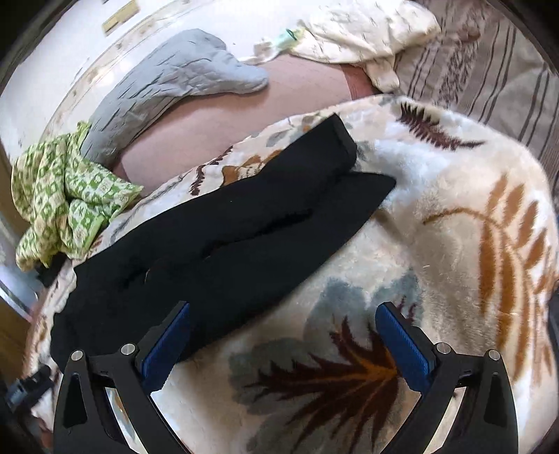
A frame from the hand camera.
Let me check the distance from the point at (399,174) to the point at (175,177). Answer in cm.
~47.9 cm
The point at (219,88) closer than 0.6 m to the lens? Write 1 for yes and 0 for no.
1
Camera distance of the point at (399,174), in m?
~0.140 m
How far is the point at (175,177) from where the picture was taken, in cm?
~45.4 cm
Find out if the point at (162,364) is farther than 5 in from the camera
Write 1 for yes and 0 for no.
0
